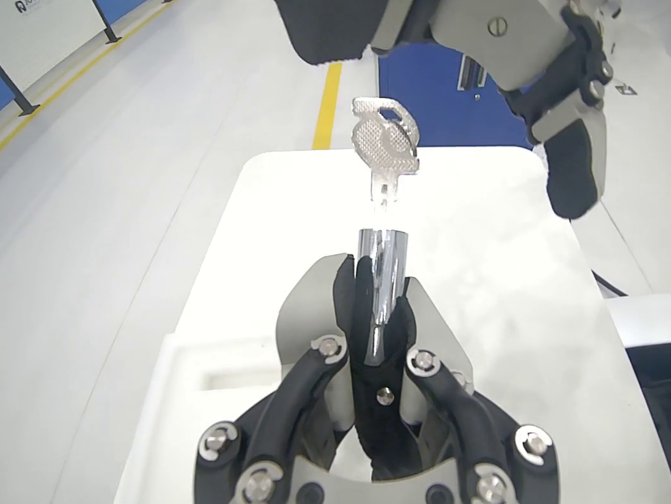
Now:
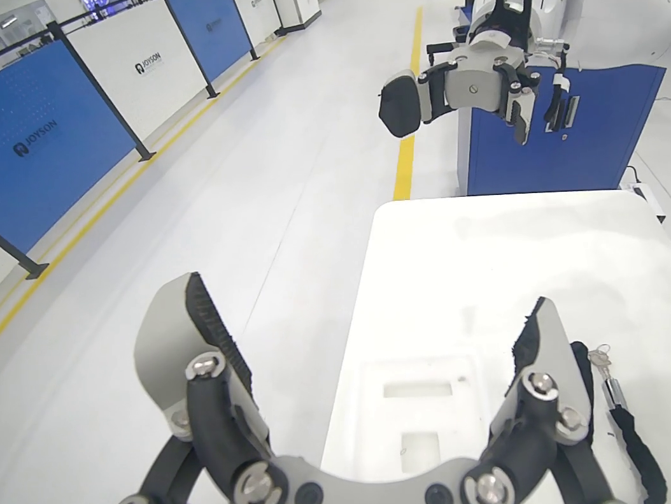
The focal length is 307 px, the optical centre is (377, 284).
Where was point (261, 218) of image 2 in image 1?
[156, 181]
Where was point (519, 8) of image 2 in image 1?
out of view
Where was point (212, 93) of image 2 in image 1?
[112, 38]
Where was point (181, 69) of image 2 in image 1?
[72, 8]
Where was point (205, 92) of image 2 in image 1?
[103, 36]
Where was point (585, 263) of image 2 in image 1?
[469, 223]
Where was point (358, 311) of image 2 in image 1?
[200, 281]
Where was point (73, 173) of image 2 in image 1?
out of view
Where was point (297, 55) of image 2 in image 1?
[216, 0]
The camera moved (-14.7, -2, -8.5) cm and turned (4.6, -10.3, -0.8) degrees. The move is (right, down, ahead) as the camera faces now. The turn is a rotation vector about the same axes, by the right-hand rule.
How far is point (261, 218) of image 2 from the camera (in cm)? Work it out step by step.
Same point in image 1: (156, 181)
Lens distortion: too large to triangulate
Depth by eye ≈ 186.3 cm
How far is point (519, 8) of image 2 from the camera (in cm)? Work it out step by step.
Same point in image 1: out of view, so can't triangulate
Depth by eye ≈ 27.4 cm
